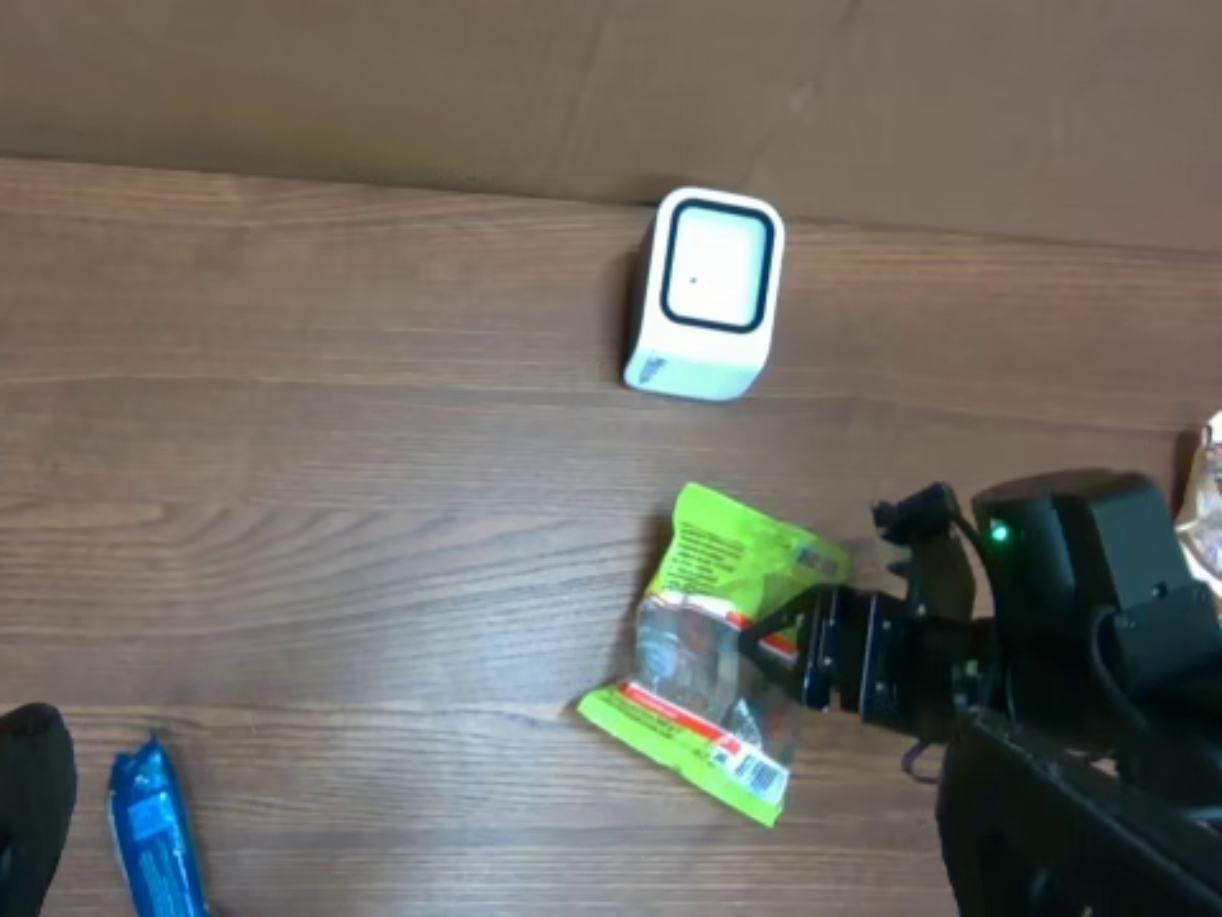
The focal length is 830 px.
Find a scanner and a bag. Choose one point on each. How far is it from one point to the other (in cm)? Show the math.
Scanner: pixel (709, 294), depth ~ 54.9 cm
Bag: pixel (719, 650), depth ~ 52.8 cm
Offset in the image plane ~ 23.2 cm
Depth offset = 54.9 - 52.8 = 2.1 cm
Straight-line distance = sqrt(offset in the image plane**2 + depth offset**2) = sqrt(23.2**2 + 2.1**2) = 23.3 cm
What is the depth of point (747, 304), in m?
0.55
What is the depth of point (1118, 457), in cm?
63.9
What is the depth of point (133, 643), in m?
0.50
